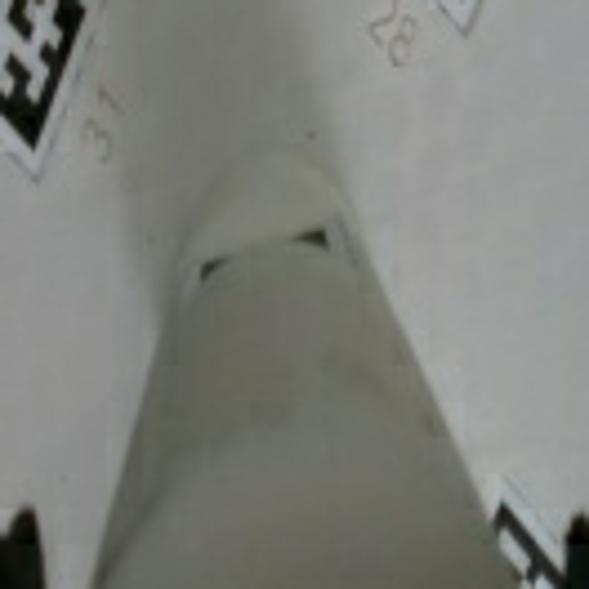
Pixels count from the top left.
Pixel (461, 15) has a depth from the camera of 0.144 m.
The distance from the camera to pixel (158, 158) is 0.143 m.
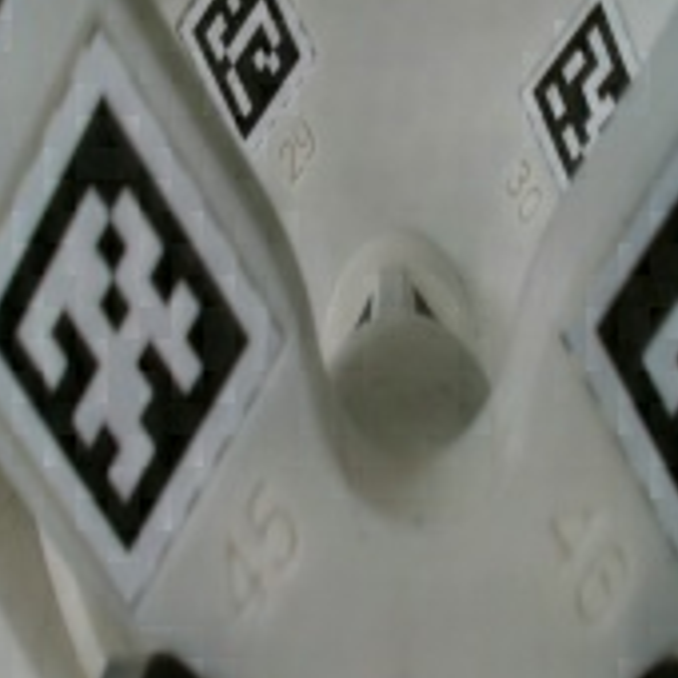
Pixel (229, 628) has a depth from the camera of 0.071 m.
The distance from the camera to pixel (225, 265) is 0.062 m.
